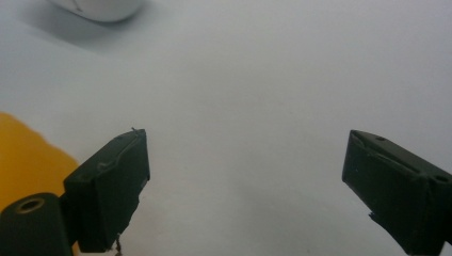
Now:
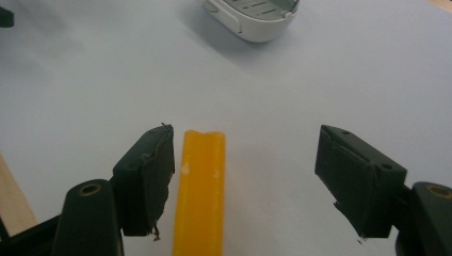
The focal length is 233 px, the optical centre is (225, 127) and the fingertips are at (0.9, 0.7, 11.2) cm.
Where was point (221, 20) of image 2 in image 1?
[57, 3]
